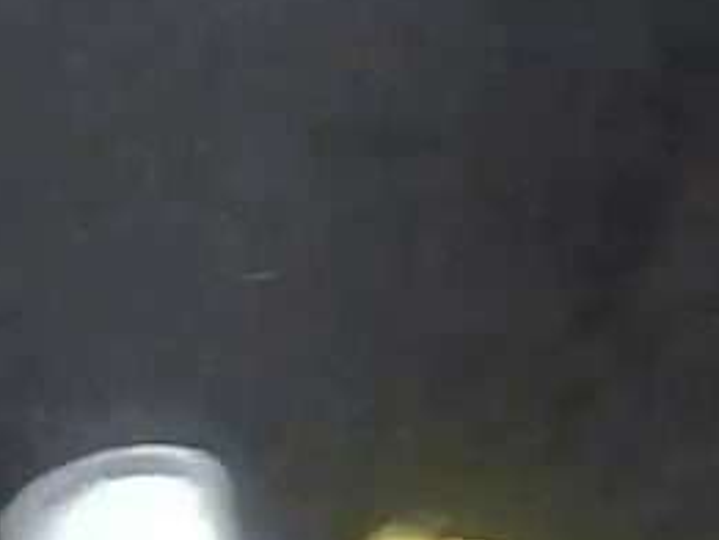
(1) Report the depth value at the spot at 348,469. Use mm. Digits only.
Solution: 130
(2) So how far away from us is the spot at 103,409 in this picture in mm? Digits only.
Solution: 121
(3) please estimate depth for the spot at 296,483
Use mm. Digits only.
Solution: 129
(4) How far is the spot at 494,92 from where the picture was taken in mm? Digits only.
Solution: 116
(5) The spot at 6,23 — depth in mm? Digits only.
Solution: 104
